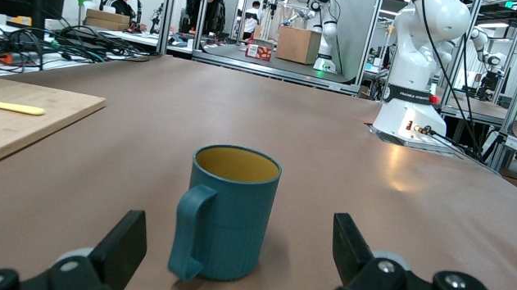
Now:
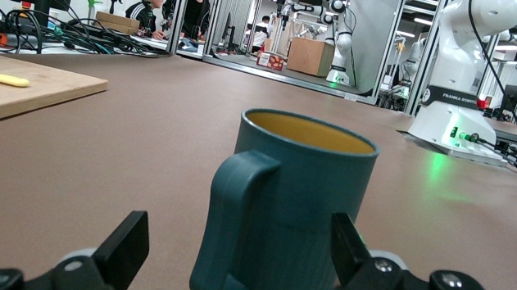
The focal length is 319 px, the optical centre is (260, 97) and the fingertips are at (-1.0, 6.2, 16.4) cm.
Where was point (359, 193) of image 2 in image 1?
[269, 204]
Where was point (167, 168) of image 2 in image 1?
[160, 173]
